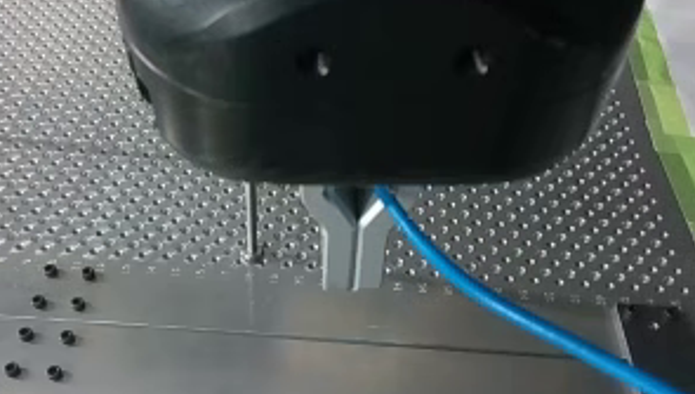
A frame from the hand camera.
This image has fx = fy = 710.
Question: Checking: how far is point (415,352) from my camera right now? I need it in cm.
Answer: Measured from the camera, point (415,352) is 53.0 centimeters away.

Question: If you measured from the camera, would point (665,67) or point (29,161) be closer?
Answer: The nearer to the camera, of point (665,67) and point (29,161), is point (29,161).

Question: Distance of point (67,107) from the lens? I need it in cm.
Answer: The camera is separated from point (67,107) by 69.8 centimeters.

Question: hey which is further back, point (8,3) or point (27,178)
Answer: In this photo, of point (8,3) and point (27,178), the more distant one is point (8,3).

